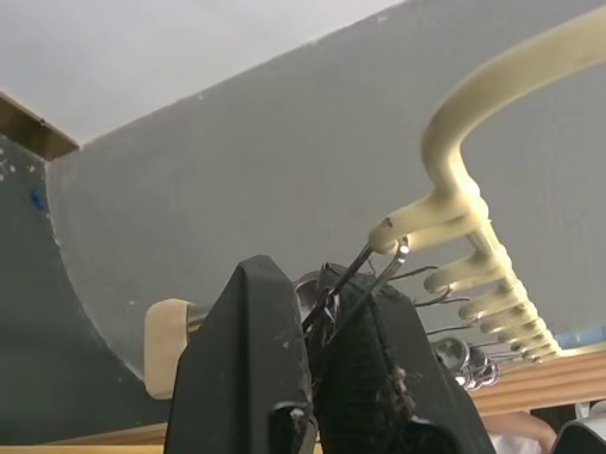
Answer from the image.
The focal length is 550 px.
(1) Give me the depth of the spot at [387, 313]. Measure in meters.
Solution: Its depth is about 0.077 meters.
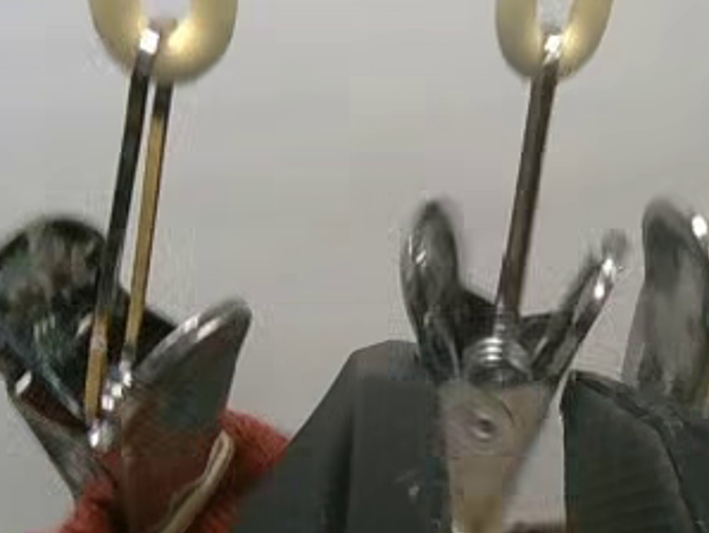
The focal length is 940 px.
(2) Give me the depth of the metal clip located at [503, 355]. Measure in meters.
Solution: Its depth is about 0.113 meters.
